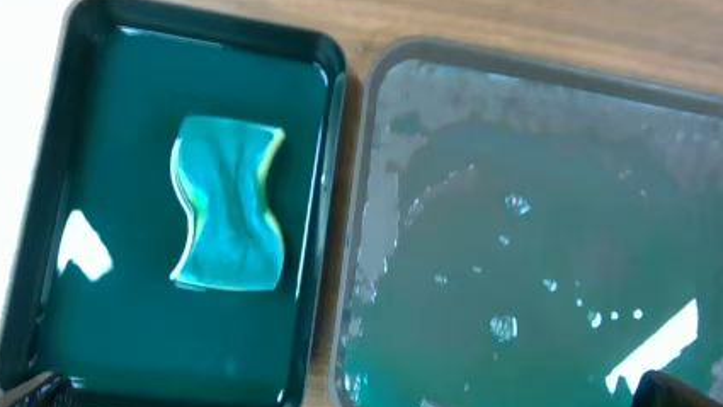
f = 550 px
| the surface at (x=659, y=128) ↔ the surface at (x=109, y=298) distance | 450 mm |
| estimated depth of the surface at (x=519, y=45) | 454 mm |
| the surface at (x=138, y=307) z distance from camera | 373 mm |
